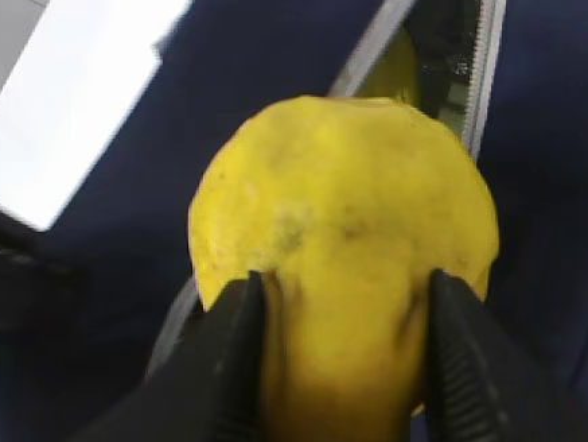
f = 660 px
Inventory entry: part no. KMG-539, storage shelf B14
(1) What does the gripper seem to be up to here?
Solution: Handling a yellow object at an open zipper
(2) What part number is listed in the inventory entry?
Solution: The part number listed is KMG-539.
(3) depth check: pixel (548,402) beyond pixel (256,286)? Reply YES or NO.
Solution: NO
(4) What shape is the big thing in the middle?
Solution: Rounded and bulging
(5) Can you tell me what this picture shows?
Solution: A blurry close-up shows a bulging yellow object between two dark gripper fingers, over dark fabric with an open zipper and a white item at the upper left.
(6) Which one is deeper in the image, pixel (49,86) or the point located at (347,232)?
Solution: Pixel (49,86)
